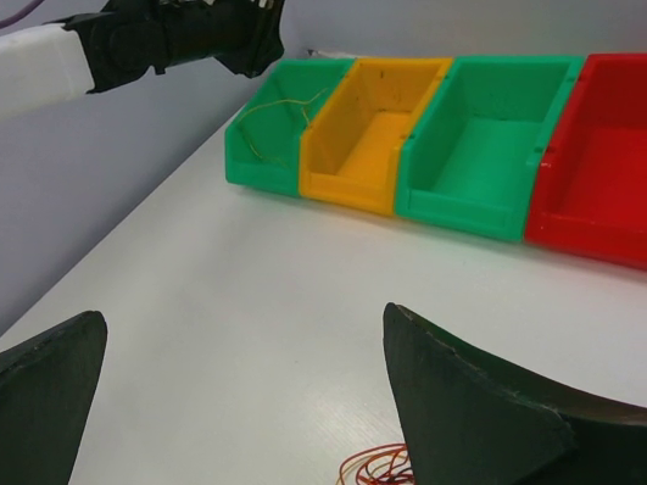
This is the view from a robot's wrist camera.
The red plastic bin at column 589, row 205 is how far from the camera? Use cm. A rough figure will do. Just the number.
43
sideways offset the red plastic bin vs gripper
Use cm. A rough figure will do.
right: 30
